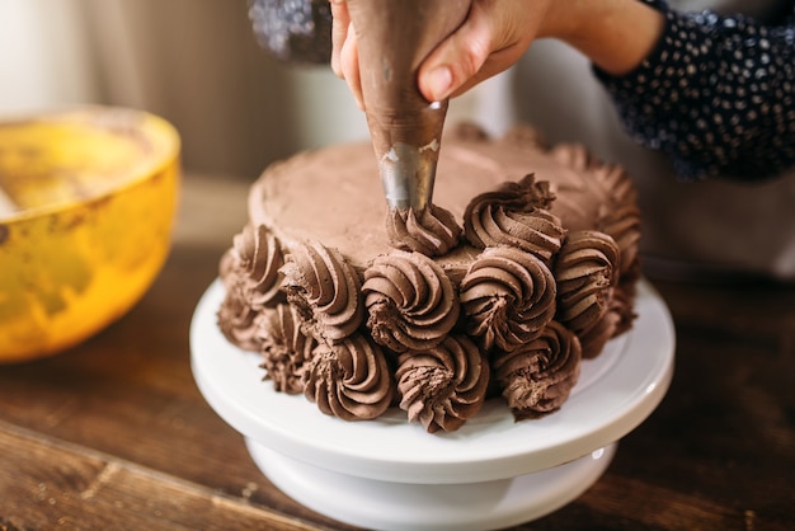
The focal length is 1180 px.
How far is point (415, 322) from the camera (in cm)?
57.6
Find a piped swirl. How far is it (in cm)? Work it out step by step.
Location: (507, 297)
Edge pixels: (498, 347), (517, 249)
Apparent size = √((517 - 498)² + (347 - 249)²) = 100 px
Actual size ≈ 4.9 cm
Distance = focal length · actual size / apparent size = 1180 · 4.9 / 100 = 57.8 cm
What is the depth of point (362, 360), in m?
0.590
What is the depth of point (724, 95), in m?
0.681
